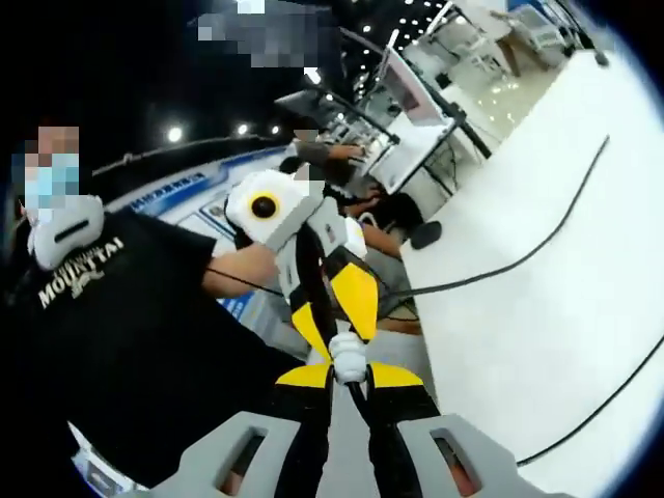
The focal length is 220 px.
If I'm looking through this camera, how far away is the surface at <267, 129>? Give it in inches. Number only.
138.0

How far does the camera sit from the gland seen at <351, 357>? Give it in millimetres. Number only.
107

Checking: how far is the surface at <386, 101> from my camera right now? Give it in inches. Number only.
165.5

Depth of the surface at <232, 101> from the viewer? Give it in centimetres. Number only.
226.2

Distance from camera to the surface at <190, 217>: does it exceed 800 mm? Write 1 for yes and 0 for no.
1

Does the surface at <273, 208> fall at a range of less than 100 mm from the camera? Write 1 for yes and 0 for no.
0

